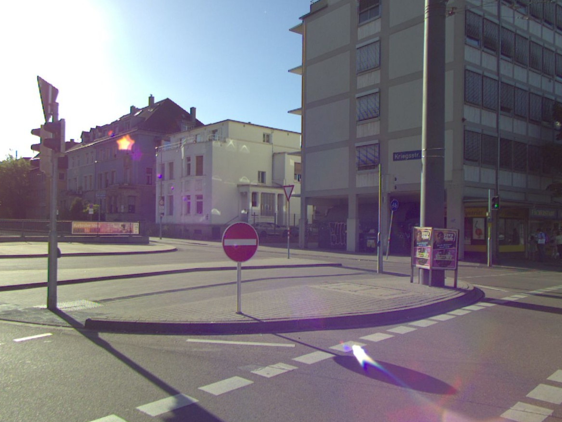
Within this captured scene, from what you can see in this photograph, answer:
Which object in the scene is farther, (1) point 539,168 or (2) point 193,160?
(2) point 193,160

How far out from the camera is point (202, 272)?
12.9 m

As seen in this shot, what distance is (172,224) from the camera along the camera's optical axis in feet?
157

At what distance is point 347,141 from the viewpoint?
32337 millimetres

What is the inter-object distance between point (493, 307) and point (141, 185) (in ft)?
181

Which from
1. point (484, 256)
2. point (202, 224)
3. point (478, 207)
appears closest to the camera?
point (484, 256)

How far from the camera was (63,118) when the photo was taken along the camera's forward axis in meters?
7.64

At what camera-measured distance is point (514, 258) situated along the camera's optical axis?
26520 millimetres

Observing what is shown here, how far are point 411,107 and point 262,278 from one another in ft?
66.7

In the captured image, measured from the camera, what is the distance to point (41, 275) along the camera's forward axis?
11.4 meters

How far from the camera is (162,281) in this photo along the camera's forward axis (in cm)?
1104

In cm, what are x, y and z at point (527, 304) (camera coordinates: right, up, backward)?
(451, -167, -961)

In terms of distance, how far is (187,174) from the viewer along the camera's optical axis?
47.0 metres

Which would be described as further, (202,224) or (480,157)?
(202,224)

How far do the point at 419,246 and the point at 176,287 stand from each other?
5629 millimetres

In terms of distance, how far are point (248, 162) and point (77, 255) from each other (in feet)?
98.5

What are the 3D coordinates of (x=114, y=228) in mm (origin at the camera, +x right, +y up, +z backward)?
(-11464, -1173, -31617)

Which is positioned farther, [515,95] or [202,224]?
[202,224]

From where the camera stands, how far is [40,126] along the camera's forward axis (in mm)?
7808

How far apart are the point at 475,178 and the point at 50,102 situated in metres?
24.0

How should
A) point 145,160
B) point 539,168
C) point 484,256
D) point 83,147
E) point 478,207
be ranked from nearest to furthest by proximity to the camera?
point 484,256 → point 478,207 → point 539,168 → point 145,160 → point 83,147

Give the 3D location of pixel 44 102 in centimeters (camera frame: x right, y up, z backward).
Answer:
(-415, 183, -789)

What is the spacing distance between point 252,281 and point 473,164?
19572 millimetres
